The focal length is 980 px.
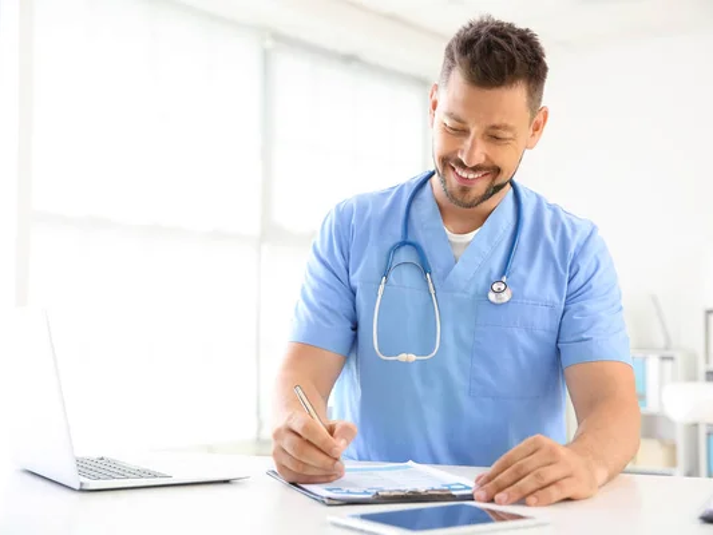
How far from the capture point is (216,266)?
4680 mm

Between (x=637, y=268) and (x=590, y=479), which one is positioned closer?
(x=590, y=479)

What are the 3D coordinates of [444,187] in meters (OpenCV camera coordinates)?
(0.16, -0.14, 1.78)

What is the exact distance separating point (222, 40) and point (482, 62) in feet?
10.7

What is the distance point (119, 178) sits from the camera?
4235 millimetres

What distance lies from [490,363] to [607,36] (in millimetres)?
4400

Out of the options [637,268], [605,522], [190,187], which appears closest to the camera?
[605,522]

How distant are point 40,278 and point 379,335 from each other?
247 cm

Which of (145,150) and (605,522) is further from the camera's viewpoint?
(145,150)

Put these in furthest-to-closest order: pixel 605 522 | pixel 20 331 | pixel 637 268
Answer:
pixel 637 268, pixel 20 331, pixel 605 522

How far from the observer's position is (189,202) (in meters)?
4.54

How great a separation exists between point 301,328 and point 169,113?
286cm

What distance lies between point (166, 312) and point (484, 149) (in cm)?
294

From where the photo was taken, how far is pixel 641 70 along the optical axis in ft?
18.9

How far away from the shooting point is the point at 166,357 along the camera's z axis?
442 cm

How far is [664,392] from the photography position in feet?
9.04

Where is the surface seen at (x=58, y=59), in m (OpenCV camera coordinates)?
(-1.21, -0.84, 3.99)

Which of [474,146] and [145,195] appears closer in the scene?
[474,146]

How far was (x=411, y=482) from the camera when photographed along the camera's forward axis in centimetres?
136

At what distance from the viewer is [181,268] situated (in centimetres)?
451

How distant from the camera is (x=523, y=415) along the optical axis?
1.76 metres

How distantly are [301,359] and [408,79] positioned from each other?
4.39 metres

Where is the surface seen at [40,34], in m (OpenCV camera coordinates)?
(-1.26, -0.93, 3.93)
